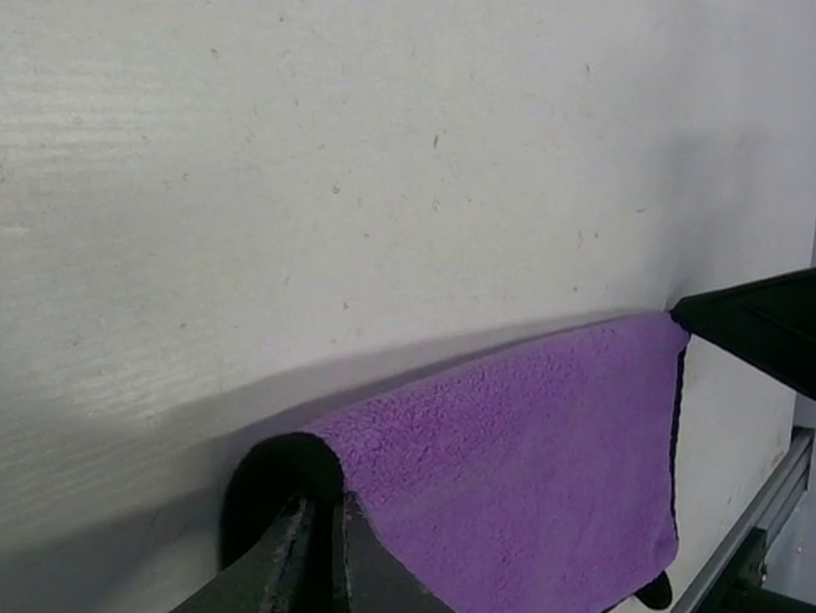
Measured at the fingertips, my distance to the purple towel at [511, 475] is 4 inches.
